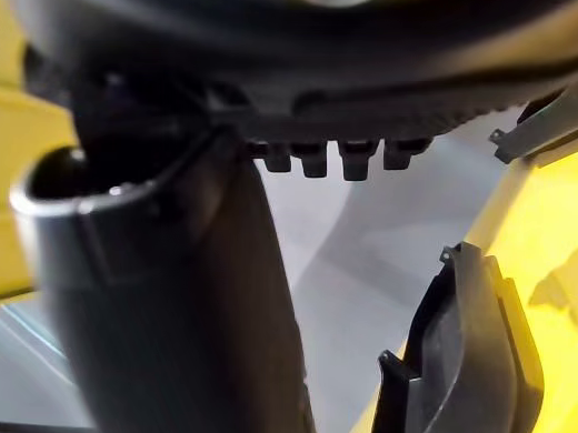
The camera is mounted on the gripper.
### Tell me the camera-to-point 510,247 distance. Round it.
24 cm

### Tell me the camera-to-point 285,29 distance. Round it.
5 cm

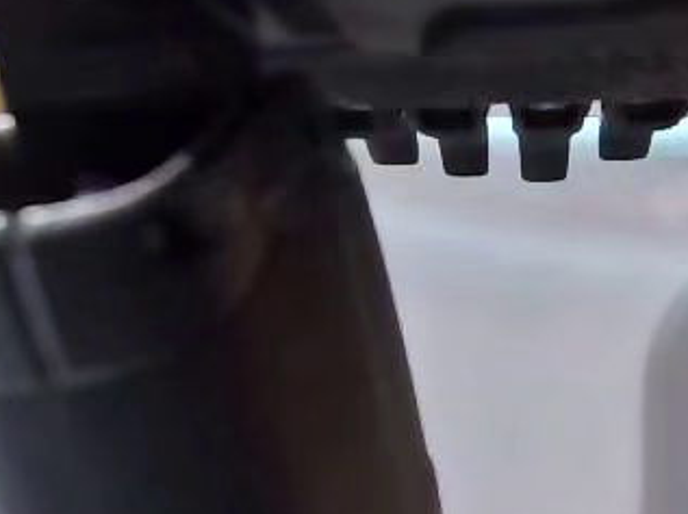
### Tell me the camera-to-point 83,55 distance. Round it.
6 cm

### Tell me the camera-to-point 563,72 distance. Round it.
7 cm

